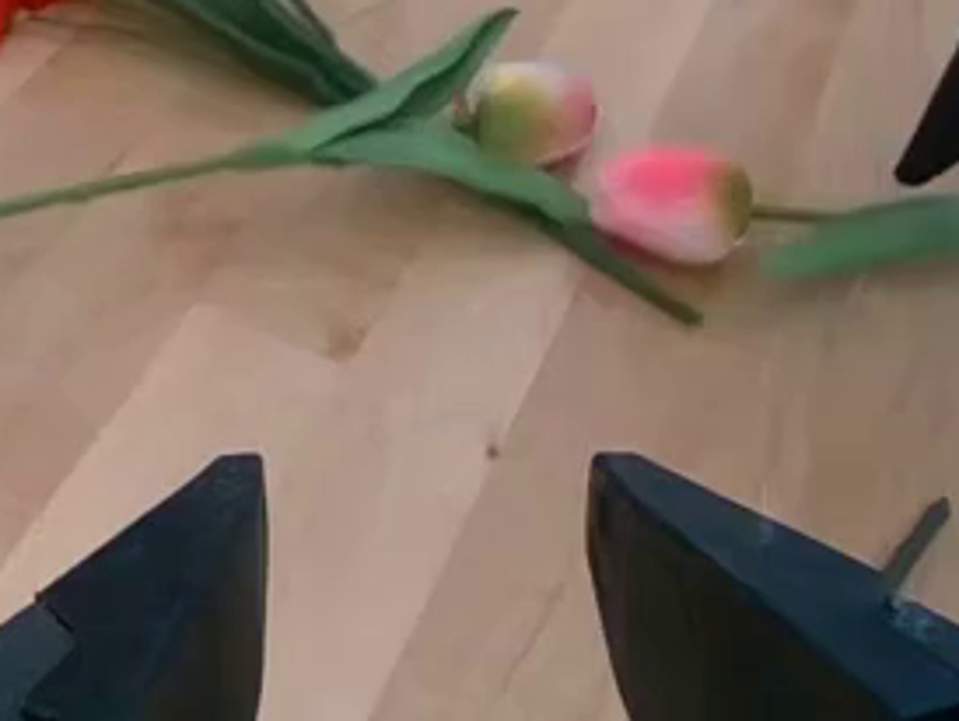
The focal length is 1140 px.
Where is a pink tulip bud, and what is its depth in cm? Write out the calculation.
Position in the image: (673, 194)
Endpoints: (594, 187), (749, 218)
Apparent size = sqrt((749 - 594)**2 + (218 - 187)**2) = 158 px
Physical size ~ 4.5 cm
Distance from the camera = focal length * physical size / apparent size = 1140 * 4.5 / 158 = 32.5 cm
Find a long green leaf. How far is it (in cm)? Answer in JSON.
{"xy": [922, 229], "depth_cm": 35.0}
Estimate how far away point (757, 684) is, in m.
0.073
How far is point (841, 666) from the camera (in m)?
0.065
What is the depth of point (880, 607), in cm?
7.3
